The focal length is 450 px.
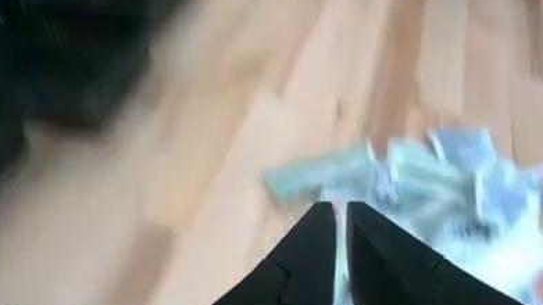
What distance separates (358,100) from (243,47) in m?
0.12

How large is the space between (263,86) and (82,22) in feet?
0.55

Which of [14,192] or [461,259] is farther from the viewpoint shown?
[14,192]

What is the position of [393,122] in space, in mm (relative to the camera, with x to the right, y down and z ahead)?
(104, -25, 374)

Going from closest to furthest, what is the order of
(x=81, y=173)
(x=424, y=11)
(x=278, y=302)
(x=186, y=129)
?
(x=278, y=302), (x=81, y=173), (x=186, y=129), (x=424, y=11)

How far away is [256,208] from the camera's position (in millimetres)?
319

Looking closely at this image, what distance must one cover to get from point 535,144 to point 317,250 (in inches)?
14.02

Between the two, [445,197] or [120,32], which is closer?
[445,197]

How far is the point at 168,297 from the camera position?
0.911 feet

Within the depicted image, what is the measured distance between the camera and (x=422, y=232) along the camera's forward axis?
0.29 metres

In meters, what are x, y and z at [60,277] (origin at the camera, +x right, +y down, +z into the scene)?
(-0.129, 0.077, 0.284)

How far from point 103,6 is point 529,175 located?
369mm

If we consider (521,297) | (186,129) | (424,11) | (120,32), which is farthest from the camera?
(424,11)

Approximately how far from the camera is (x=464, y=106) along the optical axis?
39.0cm

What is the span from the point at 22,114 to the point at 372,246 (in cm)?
29.5

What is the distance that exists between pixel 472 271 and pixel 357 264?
0.729 feet

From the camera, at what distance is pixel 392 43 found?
443 mm

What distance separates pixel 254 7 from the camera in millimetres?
478

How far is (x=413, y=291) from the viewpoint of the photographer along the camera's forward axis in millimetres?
63

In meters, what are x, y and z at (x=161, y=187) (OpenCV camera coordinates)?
(-0.078, 0.025, 0.329)

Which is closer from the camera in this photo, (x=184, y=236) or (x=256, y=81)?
(x=184, y=236)

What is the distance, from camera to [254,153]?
350mm

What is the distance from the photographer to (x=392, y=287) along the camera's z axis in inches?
2.75
